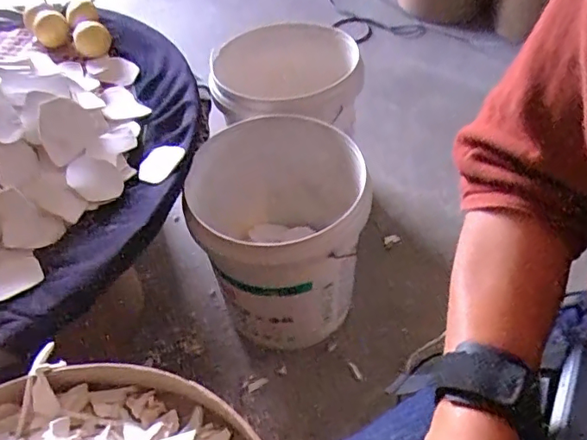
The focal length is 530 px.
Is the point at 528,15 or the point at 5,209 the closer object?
the point at 5,209

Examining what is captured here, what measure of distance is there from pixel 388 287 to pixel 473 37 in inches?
31.94

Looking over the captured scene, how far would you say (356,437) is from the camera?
43.8 centimetres

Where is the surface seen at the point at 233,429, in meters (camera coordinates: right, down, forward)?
(-0.043, 0.150, 0.380)

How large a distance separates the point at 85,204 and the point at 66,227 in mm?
42

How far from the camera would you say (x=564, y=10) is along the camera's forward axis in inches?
10.59

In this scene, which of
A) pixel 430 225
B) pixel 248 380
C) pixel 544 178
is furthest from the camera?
pixel 430 225

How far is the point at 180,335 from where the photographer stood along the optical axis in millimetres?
1033

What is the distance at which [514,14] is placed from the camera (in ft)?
4.851

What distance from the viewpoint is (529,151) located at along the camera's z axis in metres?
0.313

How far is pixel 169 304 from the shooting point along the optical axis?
1070 millimetres

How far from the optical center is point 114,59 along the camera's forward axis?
97.4 cm

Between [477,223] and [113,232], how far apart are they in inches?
21.37

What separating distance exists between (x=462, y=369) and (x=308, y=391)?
2.279 feet

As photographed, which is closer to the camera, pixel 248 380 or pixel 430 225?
pixel 248 380

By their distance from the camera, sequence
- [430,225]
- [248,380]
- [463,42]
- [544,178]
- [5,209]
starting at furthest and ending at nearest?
[463,42] > [430,225] > [248,380] > [5,209] > [544,178]

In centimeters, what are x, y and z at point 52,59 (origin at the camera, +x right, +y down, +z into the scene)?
(-48.2, -32.2, 105.1)

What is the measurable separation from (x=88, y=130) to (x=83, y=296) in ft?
0.943

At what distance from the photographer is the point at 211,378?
3.283 ft

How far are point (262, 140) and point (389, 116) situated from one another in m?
0.521

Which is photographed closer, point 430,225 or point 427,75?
point 430,225

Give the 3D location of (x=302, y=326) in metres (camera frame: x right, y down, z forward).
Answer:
(0.016, 0.190, 0.950)

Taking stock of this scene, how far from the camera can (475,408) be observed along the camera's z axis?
288 millimetres
